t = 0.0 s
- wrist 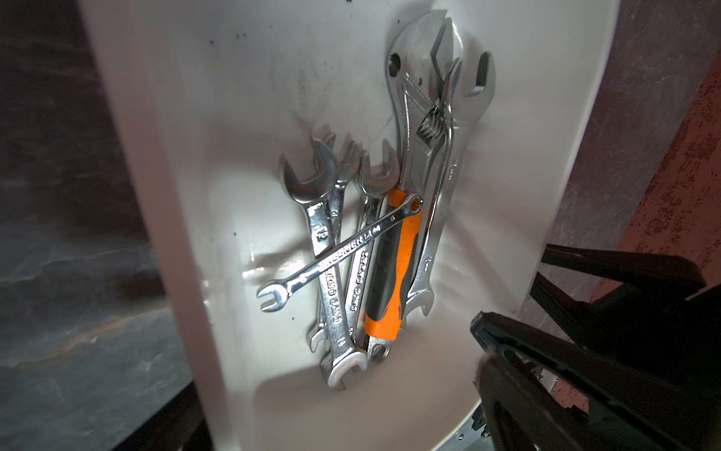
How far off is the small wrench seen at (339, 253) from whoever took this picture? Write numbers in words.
five inches

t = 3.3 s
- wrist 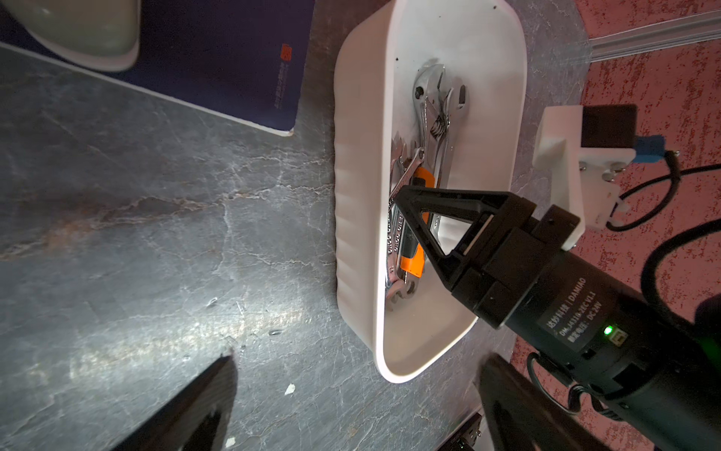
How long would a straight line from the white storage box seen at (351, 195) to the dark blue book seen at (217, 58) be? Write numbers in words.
four inches

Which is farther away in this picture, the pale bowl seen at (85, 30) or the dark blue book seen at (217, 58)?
the dark blue book

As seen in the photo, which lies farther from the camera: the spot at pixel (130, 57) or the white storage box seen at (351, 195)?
the white storage box seen at (351, 195)

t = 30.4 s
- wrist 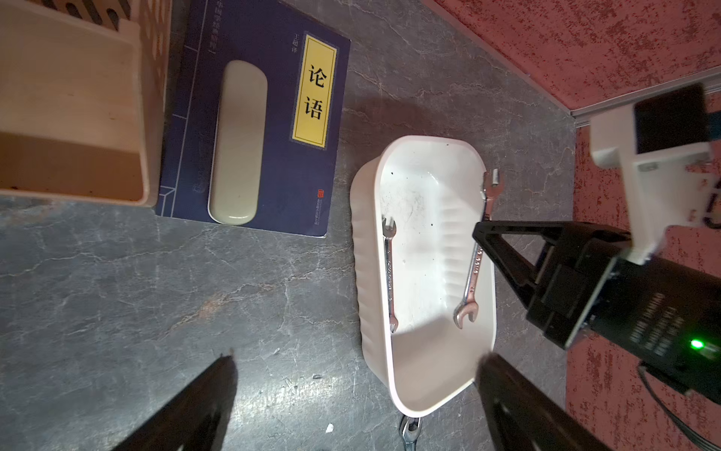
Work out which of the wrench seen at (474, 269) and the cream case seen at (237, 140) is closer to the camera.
the cream case

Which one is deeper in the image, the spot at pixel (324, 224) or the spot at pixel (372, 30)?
the spot at pixel (372, 30)

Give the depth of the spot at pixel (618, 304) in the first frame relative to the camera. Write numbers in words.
five inches

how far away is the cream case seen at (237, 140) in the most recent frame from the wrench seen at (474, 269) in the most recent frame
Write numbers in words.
ten inches

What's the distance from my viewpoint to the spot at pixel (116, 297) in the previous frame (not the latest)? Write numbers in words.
five inches

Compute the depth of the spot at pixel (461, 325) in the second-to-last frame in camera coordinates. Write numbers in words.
ten inches

